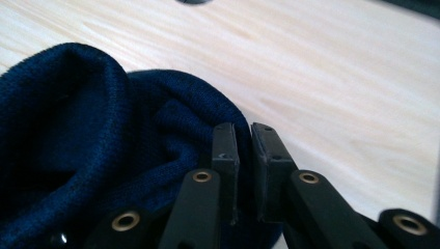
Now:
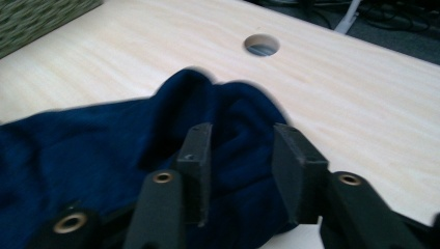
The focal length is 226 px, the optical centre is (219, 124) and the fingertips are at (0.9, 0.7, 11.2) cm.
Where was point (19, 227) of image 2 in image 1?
out of view
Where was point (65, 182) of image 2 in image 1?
out of view
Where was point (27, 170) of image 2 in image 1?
out of view
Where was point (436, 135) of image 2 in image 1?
[405, 100]
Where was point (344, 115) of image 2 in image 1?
[295, 81]
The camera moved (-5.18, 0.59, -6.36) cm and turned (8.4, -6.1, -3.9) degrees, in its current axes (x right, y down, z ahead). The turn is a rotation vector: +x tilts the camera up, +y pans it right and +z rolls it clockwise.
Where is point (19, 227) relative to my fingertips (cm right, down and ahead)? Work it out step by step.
In image 1: out of view, so can't triangulate
Depth by eye ≈ 17.4 cm
Right of the camera = (x - centre x) × depth / focal length = (19 - 219) × 17.4 / 226 = -15.4 cm
Down from the camera = (y - centre y) × depth / focal length = (227 - 124) × 17.4 / 226 = 7.9 cm
Offset = (right, down, depth) - fingertips = (-15.4, 7.9, 17.4) - (0.9, 0.7, 11.2) = (-16.3, 7.2, 6.2) cm
Between the fingers? no
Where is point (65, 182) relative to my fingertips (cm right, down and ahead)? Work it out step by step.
In image 1: out of view, so can't triangulate
Depth by eye ≈ 19.3 cm
Right of the camera ≈ -13.3 cm
Down from the camera ≈ 5.0 cm
Offset = (right, down, depth) - fingertips = (-13.3, 5.0, 19.3) - (0.9, 0.7, 11.2) = (-14.2, 4.3, 8.1) cm
Between the fingers? no
